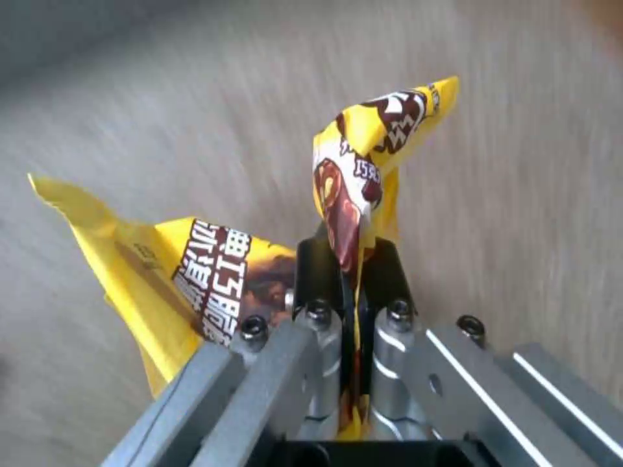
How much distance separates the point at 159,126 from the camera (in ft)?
1.019

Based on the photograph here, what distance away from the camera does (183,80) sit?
0.319 meters

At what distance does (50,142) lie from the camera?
31.1 cm

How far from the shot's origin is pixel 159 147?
0.307 m

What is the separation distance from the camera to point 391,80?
31.3cm

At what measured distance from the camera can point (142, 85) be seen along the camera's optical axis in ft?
1.039

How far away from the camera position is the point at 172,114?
31.2 centimetres

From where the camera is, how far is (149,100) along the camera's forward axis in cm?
31.4

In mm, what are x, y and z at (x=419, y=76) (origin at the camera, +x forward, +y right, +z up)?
(311, 104, 117)

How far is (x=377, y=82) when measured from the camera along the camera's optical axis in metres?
0.313
